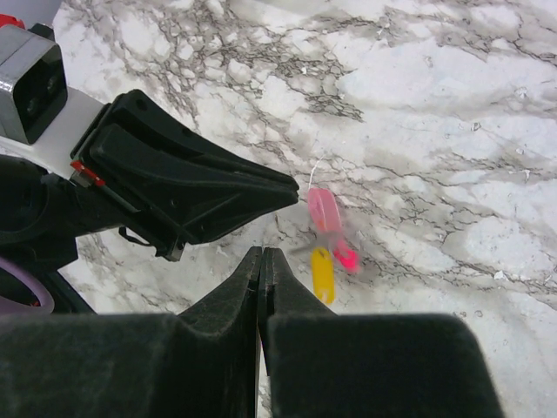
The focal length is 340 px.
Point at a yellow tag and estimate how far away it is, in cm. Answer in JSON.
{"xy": [322, 261], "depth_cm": 34.0}
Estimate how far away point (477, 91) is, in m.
0.312
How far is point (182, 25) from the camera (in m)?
0.453
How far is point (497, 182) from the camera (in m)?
0.298
